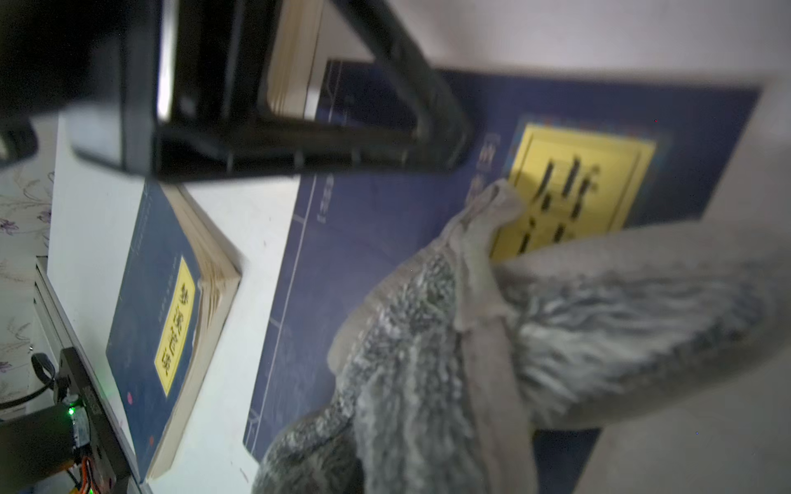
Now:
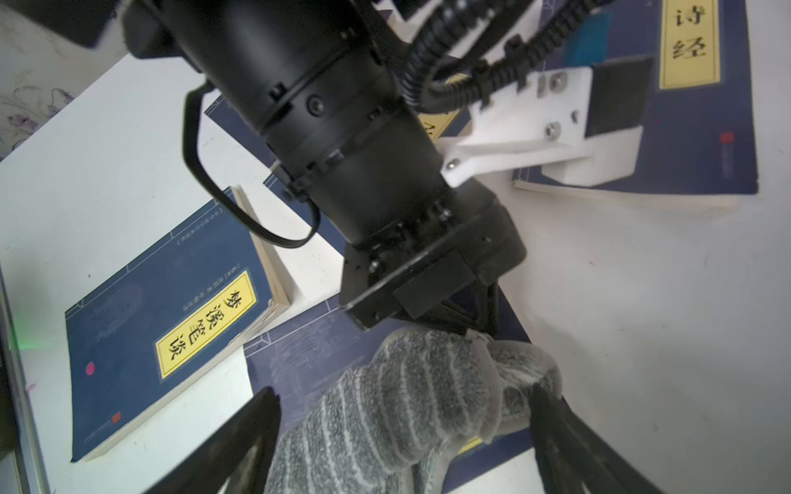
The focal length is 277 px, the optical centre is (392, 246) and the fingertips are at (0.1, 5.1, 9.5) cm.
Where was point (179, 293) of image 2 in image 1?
[152, 305]
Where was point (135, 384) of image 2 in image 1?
[154, 405]
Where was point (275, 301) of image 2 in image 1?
[209, 280]
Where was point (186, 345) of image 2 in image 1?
[170, 357]
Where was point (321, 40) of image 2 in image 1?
out of view
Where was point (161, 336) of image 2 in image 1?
[155, 354]
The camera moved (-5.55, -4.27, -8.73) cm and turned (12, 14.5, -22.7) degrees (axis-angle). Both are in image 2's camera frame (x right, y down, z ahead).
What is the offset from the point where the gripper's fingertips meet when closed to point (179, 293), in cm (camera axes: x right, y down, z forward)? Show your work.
In image 1: (152, 305)
Lens distortion: small
With the camera's turn undone = (152, 305) rotated by (-12, -14.5, 22.7) degrees = (-43, 243)
Disparity in x = -43 - 179 = -222 px
Pixels from centre = -43 - 392 = -435 px
Depth = (focal length * move right - pixels from centre * move ahead) / disparity = (277 * (-5.55) - (-435) * (-8.73)) / (-222) = (-1537.35 - 3797.55) / (-222) = -5334.9 / (-222) = 24.0 cm
Right of the camera: about -18.5 cm
Down from the camera: about 3.8 cm
From the fingertips = (right, down, depth) - fingertips = (-18.5, 3.8, 24.0) - (0.1, 5.1, 9.5) = (-18.6, -1.3, 14.5) cm
Between the fingers? no
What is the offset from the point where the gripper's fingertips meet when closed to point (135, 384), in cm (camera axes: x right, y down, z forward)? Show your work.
In image 1: (154, 405)
Lens distortion: small
With the camera's turn undone = (154, 405) rotated by (-12, -14.5, 22.7) degrees = (-157, 387)
Disparity in x = -157 - 135 = -292 px
Pixels from centre = -157 - 392 = -549 px
Depth = (focal length * move right - pixels from centre * move ahead) / disparity = (277 * (-5.55) - (-549) * (-8.73)) / (-292) = (-1537.35 - 4792.77) / (-292) = -6330.12 / (-292) = 21.7 cm
Right of the camera: about -20.2 cm
Down from the camera: about 10.1 cm
From the fingertips = (right, down, depth) - fingertips = (-20.2, 10.1, 21.7) - (0.1, 5.1, 9.5) = (-20.3, 5.0, 12.2) cm
Between the fingers? no
